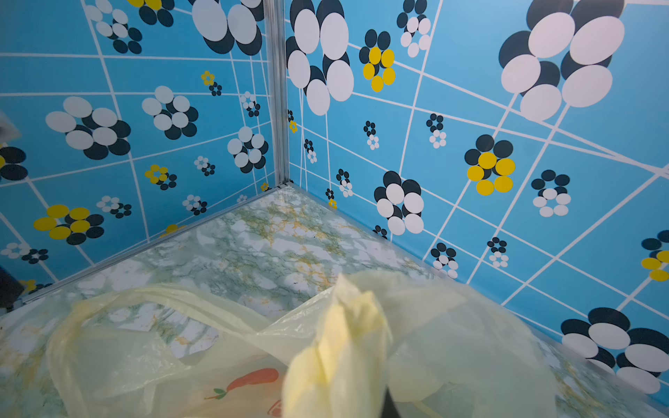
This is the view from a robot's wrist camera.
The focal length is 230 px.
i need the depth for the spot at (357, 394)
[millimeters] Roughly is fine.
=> 65 millimetres.
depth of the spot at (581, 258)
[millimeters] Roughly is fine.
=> 443 millimetres.
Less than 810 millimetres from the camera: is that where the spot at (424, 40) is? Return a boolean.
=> True
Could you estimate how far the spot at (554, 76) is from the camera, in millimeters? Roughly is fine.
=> 379 millimetres.
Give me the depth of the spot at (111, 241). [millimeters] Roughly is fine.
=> 558 millimetres.
